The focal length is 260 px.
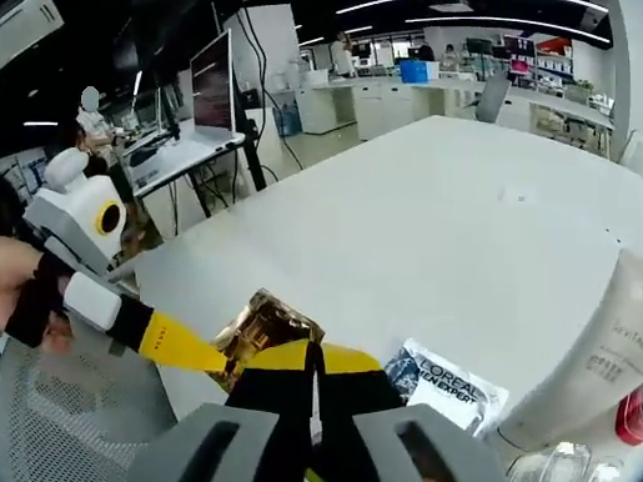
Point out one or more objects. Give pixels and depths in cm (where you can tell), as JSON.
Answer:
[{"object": "big white table", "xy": [445, 227], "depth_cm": 36.5}, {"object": "cream tube", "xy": [609, 346]}, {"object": "shiny gold packet", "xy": [260, 325], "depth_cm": 13.5}, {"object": "grey mesh chair", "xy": [70, 427]}]

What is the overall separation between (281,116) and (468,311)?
152.66 inches

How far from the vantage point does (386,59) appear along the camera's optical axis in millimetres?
4230

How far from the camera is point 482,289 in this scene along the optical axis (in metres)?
0.263

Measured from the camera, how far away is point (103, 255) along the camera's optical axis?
0.502 ft

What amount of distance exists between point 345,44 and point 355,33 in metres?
0.534

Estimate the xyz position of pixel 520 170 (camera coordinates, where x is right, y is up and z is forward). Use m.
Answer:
(0.465, 0.157, 0.470)

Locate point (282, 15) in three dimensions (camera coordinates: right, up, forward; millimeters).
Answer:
(-625, 3697, 3120)

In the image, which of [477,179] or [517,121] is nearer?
[477,179]

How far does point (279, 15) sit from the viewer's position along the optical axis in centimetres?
309.7

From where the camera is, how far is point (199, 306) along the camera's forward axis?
320 millimetres

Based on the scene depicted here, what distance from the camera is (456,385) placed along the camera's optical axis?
0.183m

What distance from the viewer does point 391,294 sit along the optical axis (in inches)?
11.41

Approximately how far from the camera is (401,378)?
0.202 metres

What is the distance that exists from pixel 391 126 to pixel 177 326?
9.104 ft

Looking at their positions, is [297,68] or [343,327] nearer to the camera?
[343,327]

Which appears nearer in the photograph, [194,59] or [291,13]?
[194,59]

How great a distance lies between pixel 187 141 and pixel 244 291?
1.680ft
